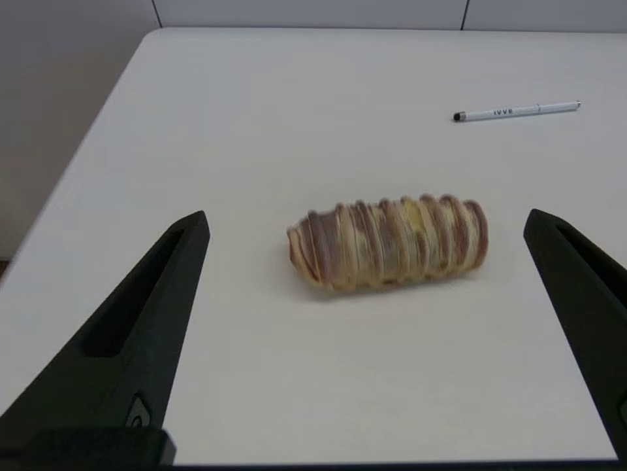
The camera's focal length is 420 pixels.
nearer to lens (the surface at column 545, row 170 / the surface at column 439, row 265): The surface at column 439, row 265
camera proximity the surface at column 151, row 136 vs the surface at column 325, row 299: The surface at column 325, row 299
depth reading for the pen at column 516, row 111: 43cm
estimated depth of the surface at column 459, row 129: 42cm
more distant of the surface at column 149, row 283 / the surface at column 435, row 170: The surface at column 435, row 170
